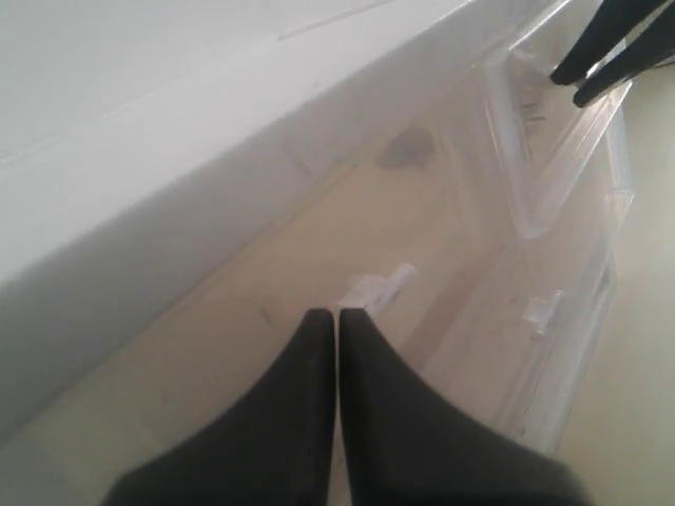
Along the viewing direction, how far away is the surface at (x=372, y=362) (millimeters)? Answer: 91 mm.
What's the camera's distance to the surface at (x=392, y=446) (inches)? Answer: 2.4 in.
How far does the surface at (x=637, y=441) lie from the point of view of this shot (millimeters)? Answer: 281 mm.
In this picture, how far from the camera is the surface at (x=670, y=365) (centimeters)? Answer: 31.2 cm.
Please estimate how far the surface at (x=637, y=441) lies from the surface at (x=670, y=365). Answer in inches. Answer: 2.3 in.
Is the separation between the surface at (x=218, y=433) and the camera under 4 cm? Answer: Nope.
